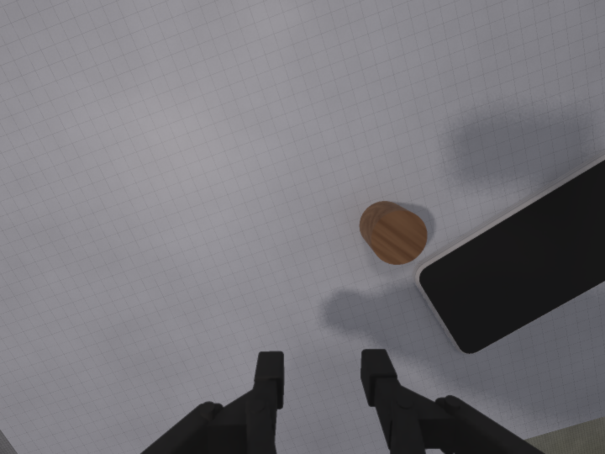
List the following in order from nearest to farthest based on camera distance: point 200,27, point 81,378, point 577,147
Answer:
point 200,27
point 577,147
point 81,378

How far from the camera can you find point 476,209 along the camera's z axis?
0.197 meters

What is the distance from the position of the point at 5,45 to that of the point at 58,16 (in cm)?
3.4

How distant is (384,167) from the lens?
0.189 meters

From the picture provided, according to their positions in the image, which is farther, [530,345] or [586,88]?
[530,345]

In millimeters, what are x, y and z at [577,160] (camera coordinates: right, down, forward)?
(168, -41, 191)

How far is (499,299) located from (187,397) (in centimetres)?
22.4

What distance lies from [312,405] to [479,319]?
0.431 feet

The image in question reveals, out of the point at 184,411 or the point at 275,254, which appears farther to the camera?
the point at 184,411

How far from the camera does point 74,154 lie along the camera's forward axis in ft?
0.598

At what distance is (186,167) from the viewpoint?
0.610 ft

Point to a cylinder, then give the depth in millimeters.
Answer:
(393,232), 166 millimeters

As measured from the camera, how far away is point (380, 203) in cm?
18.7

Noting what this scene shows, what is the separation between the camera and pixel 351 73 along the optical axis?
0.577 ft

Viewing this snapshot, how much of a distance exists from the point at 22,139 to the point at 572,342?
0.378 meters

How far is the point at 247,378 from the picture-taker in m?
0.222

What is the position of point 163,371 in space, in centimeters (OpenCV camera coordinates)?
(-9.7, 10.1, 21.9)

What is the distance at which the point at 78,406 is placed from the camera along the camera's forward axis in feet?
0.734
